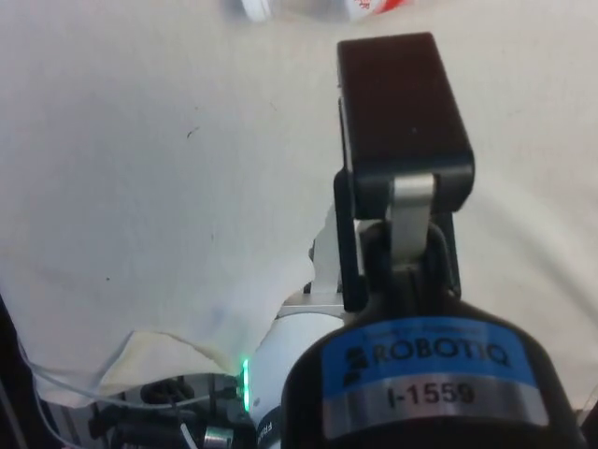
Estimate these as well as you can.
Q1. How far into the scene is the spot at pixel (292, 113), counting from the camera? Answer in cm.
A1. about 52.1 cm

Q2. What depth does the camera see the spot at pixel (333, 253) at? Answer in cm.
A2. about 63.8 cm

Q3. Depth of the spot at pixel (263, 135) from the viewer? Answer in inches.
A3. about 21.0 in

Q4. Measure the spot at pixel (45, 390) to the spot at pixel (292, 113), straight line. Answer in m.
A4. about 0.515 m

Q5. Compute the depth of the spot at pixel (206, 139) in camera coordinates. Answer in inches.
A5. about 21.0 in

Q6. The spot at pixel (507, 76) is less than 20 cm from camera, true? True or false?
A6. false

